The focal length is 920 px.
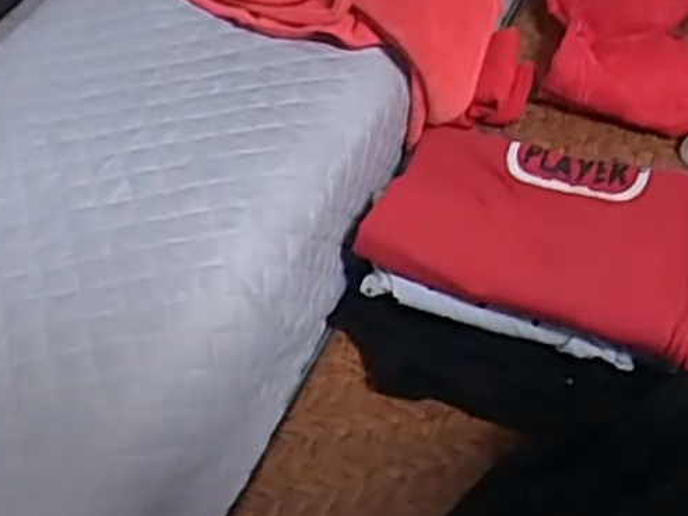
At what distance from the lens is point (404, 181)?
72.2 centimetres

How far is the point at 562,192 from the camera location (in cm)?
72.7

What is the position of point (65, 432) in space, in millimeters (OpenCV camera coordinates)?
(-155, 97, 502)

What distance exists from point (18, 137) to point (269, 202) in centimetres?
18.7

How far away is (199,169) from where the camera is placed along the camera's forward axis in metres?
0.629

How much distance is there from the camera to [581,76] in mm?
906

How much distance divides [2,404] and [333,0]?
39.0 centimetres

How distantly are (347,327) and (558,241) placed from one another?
0.177 m

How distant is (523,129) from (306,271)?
36.8 cm

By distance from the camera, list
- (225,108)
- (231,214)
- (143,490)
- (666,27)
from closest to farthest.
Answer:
1. (143,490)
2. (231,214)
3. (225,108)
4. (666,27)

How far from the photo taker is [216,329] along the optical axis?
56.0 centimetres

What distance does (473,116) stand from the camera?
880 millimetres

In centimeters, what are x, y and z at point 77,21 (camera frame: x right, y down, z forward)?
(-21.7, -19.2, 74.0)

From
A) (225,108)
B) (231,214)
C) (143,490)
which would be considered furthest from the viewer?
(225,108)

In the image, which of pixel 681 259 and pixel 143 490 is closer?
pixel 143 490

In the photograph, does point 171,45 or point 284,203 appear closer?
point 284,203

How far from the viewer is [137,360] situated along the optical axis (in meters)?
0.533

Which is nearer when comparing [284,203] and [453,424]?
[284,203]

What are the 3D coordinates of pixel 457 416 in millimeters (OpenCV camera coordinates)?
(85, 119, 700)

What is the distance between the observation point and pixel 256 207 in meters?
0.616

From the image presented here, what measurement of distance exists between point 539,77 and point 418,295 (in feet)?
1.109

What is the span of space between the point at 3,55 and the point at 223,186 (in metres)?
0.236

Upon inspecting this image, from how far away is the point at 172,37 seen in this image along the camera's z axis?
73.0cm
